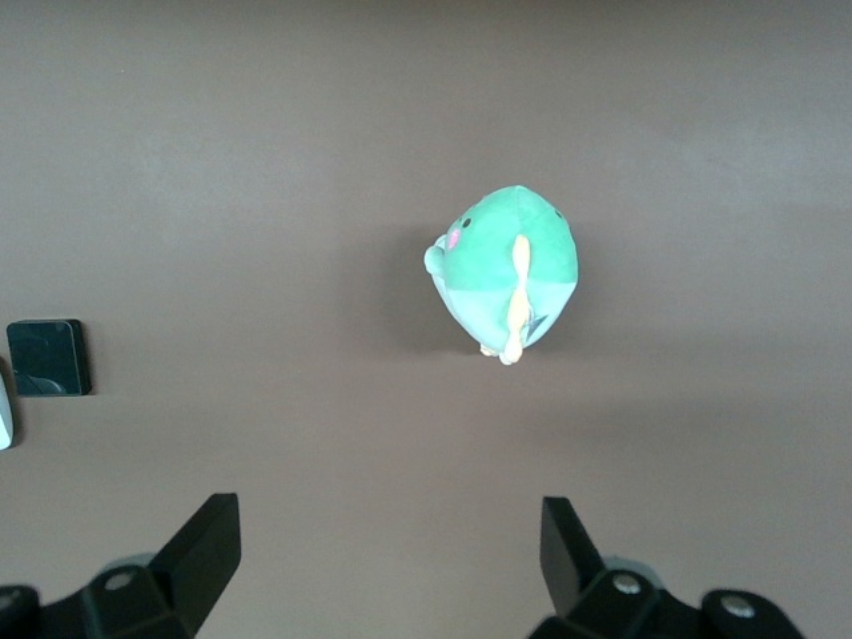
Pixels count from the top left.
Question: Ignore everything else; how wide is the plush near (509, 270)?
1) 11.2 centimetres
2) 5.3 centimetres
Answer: 1)

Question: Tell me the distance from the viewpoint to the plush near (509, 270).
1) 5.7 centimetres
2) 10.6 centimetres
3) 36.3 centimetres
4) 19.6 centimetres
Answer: 3)

